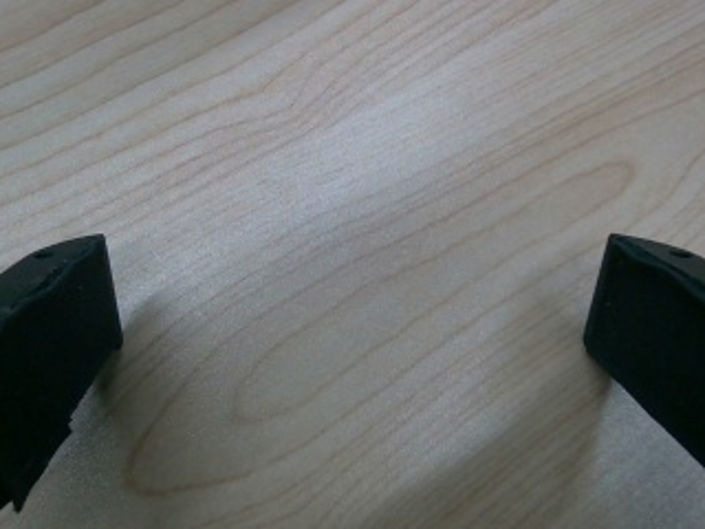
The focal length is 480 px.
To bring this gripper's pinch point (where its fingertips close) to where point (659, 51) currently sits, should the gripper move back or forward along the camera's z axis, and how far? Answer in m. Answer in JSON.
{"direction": "forward", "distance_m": 0.020}

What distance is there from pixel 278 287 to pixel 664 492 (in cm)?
8.4

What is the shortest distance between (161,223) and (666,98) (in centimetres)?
12.9

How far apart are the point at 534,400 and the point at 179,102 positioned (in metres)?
0.105

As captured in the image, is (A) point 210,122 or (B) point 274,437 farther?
(A) point 210,122

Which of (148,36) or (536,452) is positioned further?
(148,36)

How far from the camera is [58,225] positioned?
103 millimetres

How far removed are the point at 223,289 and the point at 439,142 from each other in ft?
0.203

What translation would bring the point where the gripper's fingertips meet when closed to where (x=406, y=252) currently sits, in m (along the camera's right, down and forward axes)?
(0.010, -0.005, -0.005)

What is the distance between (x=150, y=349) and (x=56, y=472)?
28mm

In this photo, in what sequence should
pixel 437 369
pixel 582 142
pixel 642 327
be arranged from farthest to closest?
1. pixel 582 142
2. pixel 437 369
3. pixel 642 327

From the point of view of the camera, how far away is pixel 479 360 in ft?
0.327

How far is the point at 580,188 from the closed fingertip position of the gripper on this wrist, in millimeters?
55

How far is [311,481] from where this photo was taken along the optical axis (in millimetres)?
90

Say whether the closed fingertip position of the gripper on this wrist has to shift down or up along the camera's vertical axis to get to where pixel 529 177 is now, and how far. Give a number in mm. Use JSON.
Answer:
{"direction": "up", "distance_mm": 23}

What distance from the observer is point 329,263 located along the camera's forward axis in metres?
0.104

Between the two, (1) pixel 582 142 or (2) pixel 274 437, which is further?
(1) pixel 582 142

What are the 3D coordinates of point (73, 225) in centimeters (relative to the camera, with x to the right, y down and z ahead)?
(-6.3, -0.9, 10.3)

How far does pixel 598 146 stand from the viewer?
4.73 inches

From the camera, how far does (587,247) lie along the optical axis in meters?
0.110

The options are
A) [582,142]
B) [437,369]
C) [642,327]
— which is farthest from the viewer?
[582,142]

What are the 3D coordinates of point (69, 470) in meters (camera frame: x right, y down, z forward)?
(-0.054, 0.039, 0.087)

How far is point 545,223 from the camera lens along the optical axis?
11.2cm

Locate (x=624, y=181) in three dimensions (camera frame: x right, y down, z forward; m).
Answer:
(0.064, -0.020, 0.117)

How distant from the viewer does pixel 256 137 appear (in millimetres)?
114

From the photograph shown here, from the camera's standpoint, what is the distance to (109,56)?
0.390 feet

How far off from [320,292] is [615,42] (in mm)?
106
